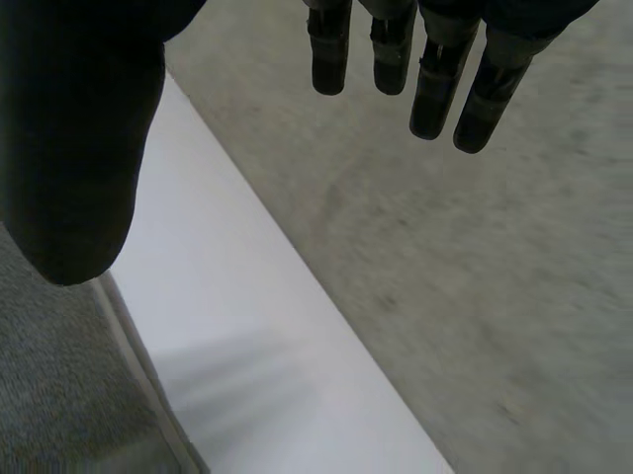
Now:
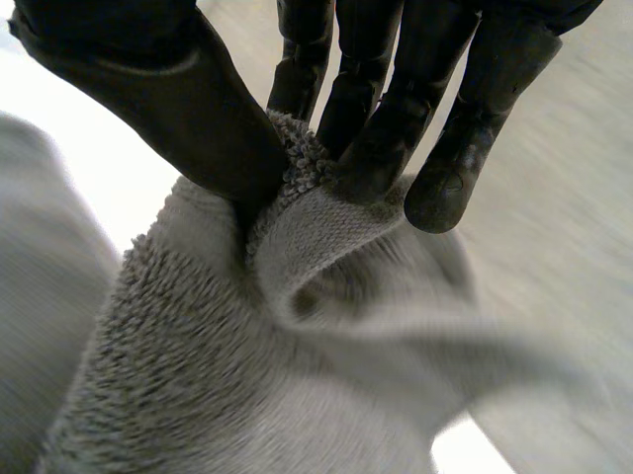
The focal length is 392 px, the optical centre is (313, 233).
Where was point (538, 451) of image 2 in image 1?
[461, 433]
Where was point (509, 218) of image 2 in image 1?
[442, 207]
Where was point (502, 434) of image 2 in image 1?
[429, 416]
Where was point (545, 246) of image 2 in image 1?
[473, 234]
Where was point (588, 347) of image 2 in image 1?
[509, 332]
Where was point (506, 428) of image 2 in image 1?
[433, 410]
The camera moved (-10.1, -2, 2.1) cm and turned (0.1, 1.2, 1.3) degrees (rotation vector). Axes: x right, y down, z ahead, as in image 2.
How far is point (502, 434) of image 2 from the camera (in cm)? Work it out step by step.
In image 1: (429, 416)
Lens distortion: small
Corrected for the turn = (429, 416) rotated by (-0.1, -1.2, -1.3) degrees = (424, 413)
Parallax in x = 424 - 502 = -78 px
Pixels from centre = 424 - 313 = 111 px
Depth = (focal length * move right - pixels from centre * move ahead) / parallax = (392 * (-10.1) - 111 * 2.1) / (-78) = (-3959.2 - 233.1) / (-78) = -4192.3 / (-78) = 53.7 cm
